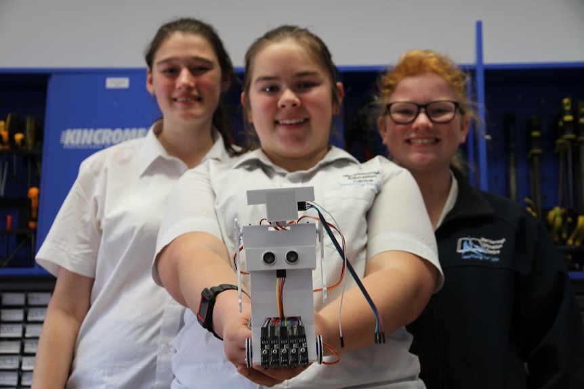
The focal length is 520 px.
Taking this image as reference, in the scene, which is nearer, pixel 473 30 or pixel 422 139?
pixel 422 139

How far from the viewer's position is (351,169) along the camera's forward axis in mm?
1223

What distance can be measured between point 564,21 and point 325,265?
3198mm

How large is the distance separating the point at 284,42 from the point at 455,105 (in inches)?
28.1

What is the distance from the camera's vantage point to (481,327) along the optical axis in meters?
1.50

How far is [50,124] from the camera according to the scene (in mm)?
2447

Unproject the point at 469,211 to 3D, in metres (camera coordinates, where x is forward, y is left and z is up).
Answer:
(1.65, -0.56, -0.05)

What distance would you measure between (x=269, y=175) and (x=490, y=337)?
31.4 inches

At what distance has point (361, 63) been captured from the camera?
343cm

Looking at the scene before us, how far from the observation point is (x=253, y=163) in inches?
50.9

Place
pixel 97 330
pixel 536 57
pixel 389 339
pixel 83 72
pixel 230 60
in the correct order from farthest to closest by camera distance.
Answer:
pixel 536 57, pixel 83 72, pixel 230 60, pixel 97 330, pixel 389 339

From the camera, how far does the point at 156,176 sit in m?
1.66

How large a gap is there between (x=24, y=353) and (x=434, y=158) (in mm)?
1867

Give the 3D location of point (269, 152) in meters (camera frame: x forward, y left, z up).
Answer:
(1.33, 0.06, 0.11)

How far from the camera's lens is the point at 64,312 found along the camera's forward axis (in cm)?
150

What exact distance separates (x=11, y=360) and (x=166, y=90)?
1424 millimetres

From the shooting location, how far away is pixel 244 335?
2.48 ft

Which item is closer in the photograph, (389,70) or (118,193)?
(118,193)

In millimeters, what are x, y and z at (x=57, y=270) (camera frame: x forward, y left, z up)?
(1576, 708, -232)

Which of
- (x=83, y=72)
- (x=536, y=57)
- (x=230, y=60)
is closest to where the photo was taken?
(x=230, y=60)

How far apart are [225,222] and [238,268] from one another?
0.36 meters

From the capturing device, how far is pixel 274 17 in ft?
11.5

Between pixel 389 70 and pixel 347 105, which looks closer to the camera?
pixel 389 70
